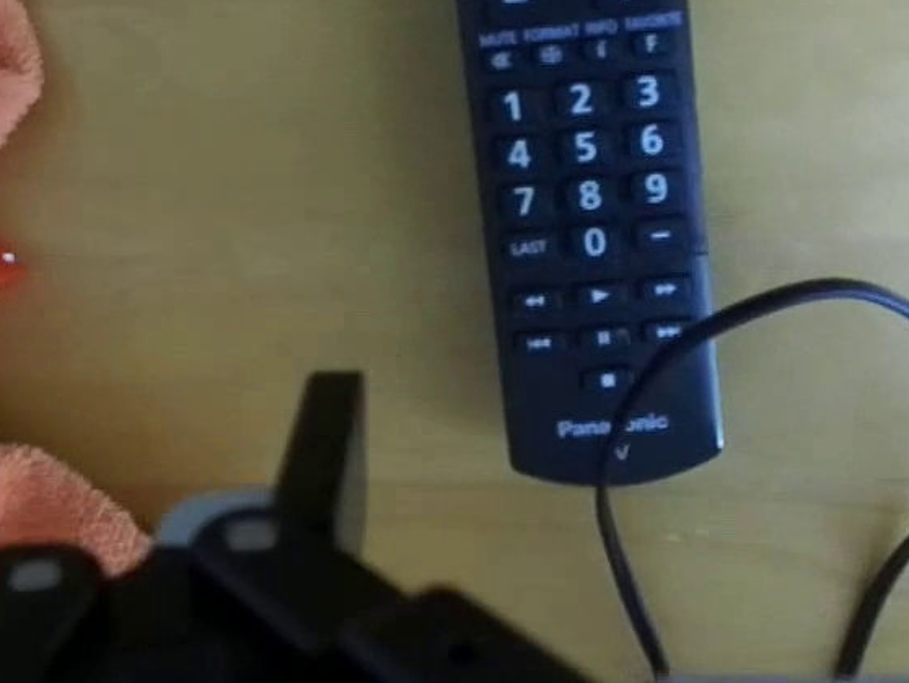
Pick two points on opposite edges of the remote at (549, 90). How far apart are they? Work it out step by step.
Physical size ~ 4.8 cm
Edges: (467, 98), (693, 78)
Size in the image = sqrt((693 - 467)**2 + (98 - 78)**2) = 227 px
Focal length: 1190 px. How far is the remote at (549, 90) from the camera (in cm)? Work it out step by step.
Depth = focal length * physical size / size in the image = 1190 * 4.8 / 227 = 25.2 cm
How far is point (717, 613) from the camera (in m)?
0.313
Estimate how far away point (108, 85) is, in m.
0.291
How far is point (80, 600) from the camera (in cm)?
10.4
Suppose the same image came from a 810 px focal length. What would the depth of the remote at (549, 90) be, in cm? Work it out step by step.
Depth = focal length * physical size / size in the image = 810 * 4.8 / 227 = 17.1 cm
